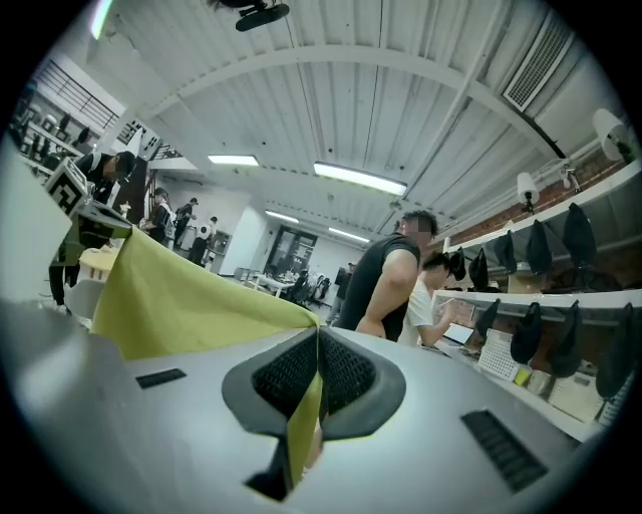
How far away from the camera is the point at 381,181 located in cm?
160.6

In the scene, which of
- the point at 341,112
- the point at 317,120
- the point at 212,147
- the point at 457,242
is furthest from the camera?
the point at 212,147

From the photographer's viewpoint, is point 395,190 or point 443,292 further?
point 395,190

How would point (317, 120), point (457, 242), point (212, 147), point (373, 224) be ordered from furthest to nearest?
point (373, 224), point (212, 147), point (457, 242), point (317, 120)

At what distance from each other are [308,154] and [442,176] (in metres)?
1.92

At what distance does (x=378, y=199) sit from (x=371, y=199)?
5.42 inches

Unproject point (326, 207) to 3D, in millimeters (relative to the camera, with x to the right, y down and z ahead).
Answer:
(176, -1188, 3766)

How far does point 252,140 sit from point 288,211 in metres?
2.75

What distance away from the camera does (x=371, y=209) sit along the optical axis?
10.024 feet

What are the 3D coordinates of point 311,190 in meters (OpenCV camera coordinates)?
(-0.178, -1.391, 3.164)

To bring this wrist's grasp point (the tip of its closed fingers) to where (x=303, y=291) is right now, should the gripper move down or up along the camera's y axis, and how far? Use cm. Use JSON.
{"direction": "down", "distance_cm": 72.5}

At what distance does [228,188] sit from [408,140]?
4.91m

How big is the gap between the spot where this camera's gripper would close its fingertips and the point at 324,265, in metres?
4.79

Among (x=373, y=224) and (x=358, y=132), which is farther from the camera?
(x=373, y=224)

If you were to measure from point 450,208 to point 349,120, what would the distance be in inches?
79.12

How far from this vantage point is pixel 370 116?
1197 millimetres

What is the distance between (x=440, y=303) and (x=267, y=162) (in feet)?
11.12

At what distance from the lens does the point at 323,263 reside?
489.1cm

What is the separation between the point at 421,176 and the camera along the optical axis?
166.8 cm

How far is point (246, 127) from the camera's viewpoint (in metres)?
1.77

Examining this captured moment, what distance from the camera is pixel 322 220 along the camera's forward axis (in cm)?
453.9

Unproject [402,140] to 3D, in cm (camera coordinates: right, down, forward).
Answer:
(90.8, -124.3, 130.2)

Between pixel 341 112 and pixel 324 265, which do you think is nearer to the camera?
pixel 341 112

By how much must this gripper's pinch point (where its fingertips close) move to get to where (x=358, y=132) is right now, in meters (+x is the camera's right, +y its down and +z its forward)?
(0.454, -1.450, 1.329)

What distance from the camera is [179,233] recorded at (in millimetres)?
3546

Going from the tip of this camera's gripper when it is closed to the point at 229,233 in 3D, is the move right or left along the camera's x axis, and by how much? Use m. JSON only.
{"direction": "left", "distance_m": 2.631}

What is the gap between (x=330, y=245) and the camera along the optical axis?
5009mm
